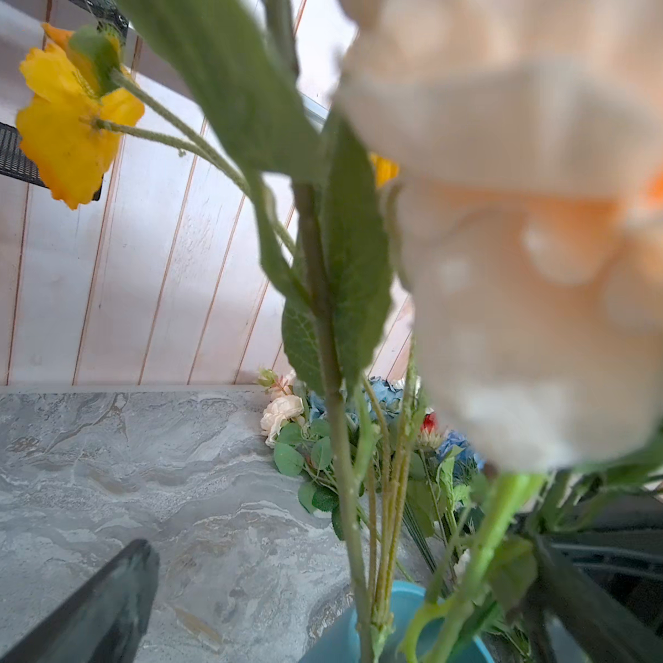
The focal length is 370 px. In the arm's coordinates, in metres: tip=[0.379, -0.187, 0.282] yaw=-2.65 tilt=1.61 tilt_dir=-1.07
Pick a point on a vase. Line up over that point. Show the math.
Vase: pixel (411, 599)
Where the gripper would land: below the picture
Error right in the picture ≈ 0.065 m
Error up in the picture ≈ 0.040 m
Picture right, in the arm's axes = (cos(yaw), sin(yaw)) = (cos(-2.65), sin(-2.65)) = (-0.882, -0.472)
Picture up, in the arm's axes = (-sin(yaw), cos(yaw)) = (0.472, -0.882)
Move = error right · picture right + error up · picture up = 0.065 · (-0.882, -0.472) + 0.040 · (0.472, -0.882) = (-0.038, -0.066) m
Goal = tip + move = (0.379, -0.187) + (-0.038, -0.066) = (0.341, -0.253) m
Length of the move = √((-0.038)² + (-0.066)²) = 0.076 m
Lined up before moving (within 0.02 m)? 0.076 ≥ 0.02, so no
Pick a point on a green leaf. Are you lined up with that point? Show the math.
Green leaf: pixel (289, 461)
Where the gripper would land: below the picture
Error right in the picture ≈ 0.054 m
Error up in the picture ≈ 0.324 m
Picture right, in the arm's axes = (cos(yaw), sin(yaw)) = (cos(-2.65), sin(-2.65)) = (-0.882, -0.472)
Picture up, in the arm's axes = (-sin(yaw), cos(yaw)) = (0.472, -0.882)
Move = error right · picture right + error up · picture up = 0.054 · (-0.882, -0.472) + 0.324 · (0.472, -0.882) = (0.105, -0.311) m
Goal = tip + move = (0.379, -0.187) + (0.105, -0.311) = (0.484, -0.498) m
Length of the move = √(0.105² + (-0.311)²) = 0.328 m
Lined up (within 0.02 m)? 0.328 ≥ 0.02, so no
